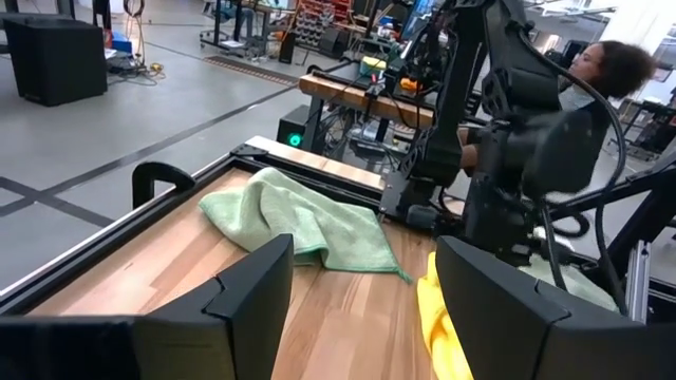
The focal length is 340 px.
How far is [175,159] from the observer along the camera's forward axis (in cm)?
218.4

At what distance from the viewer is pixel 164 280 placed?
40.1cm

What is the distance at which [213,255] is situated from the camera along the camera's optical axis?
1.487 feet

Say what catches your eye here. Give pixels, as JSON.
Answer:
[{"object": "person", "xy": [597, 63]}]

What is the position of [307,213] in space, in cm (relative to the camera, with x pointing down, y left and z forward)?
(3.3, 5.1, 53.3)

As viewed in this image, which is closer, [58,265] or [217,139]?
[58,265]

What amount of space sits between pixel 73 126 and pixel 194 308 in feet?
9.273

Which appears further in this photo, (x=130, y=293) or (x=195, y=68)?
(x=195, y=68)

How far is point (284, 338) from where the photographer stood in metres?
0.371

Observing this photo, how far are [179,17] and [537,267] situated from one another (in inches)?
251.97

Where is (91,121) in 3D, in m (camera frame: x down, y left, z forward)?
(-0.492, 1.732, 2.353)

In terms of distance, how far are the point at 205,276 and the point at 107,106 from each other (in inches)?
112.58

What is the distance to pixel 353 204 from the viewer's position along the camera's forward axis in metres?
0.651

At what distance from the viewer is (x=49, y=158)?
1.875m

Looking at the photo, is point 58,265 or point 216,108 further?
point 216,108

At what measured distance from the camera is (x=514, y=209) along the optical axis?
387mm

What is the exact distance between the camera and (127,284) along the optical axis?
38.3 cm

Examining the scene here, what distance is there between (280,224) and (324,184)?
8.48 inches
